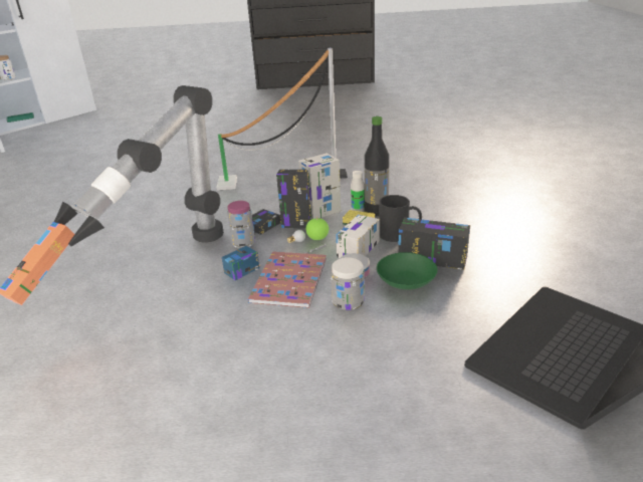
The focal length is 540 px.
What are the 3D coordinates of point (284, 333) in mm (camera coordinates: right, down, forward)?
(-83, 209, 1215)

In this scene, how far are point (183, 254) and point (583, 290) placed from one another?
3.456 feet

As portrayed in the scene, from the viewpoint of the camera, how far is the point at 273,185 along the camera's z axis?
6.300 feet

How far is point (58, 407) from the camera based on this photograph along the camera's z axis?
105.7 cm

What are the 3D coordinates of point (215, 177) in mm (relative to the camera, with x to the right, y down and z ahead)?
(-394, -237, 2008)

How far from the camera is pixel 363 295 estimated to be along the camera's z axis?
4.188ft

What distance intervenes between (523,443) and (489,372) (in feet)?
0.533

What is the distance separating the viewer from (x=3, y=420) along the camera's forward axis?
1035 millimetres

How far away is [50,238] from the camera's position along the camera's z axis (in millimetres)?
1177

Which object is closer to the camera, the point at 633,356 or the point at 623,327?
the point at 633,356

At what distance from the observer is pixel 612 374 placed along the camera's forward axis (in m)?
1.047

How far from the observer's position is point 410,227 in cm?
141.2

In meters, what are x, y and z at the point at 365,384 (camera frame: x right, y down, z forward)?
(0.087, 0.284, 1.072)

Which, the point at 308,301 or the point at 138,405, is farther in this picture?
the point at 308,301

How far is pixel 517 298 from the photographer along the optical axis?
1.286 m

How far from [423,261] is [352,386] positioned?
451 millimetres

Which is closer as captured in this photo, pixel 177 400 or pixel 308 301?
pixel 177 400

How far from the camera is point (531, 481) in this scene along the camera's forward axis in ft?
2.856

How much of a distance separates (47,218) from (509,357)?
1.486 metres

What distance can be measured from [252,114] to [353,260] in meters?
1.594

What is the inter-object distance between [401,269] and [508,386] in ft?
1.480
